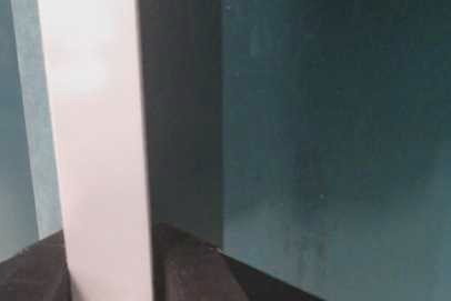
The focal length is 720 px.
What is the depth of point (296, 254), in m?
0.173
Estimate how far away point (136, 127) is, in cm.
11.5
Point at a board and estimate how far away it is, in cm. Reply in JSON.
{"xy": [91, 94], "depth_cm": 11.3}
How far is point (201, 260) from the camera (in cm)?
12.3
